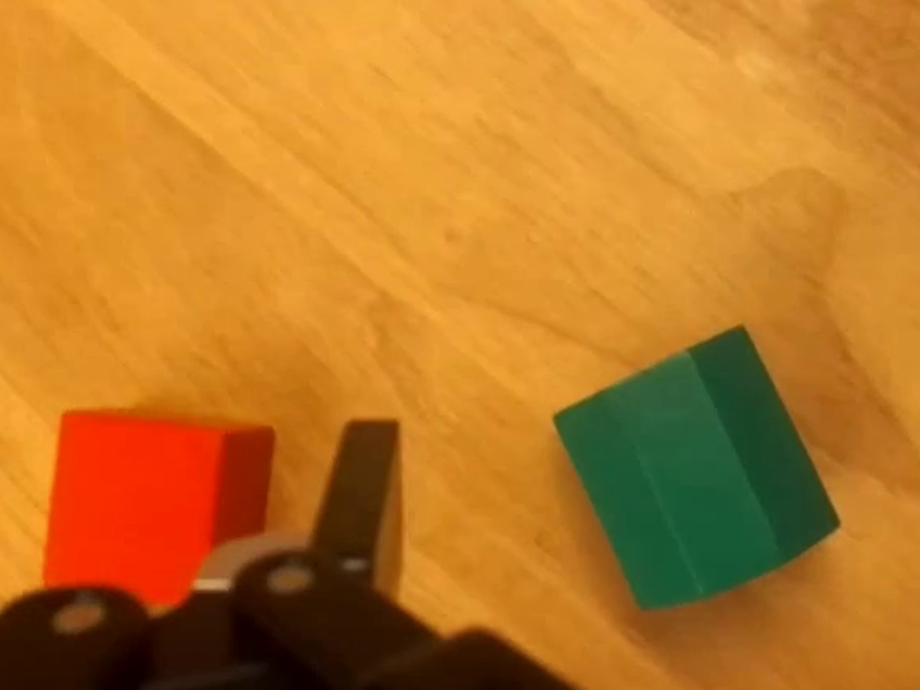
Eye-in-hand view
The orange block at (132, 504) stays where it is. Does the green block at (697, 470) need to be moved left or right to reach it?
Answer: Left.
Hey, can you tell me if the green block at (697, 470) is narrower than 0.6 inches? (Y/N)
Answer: N.
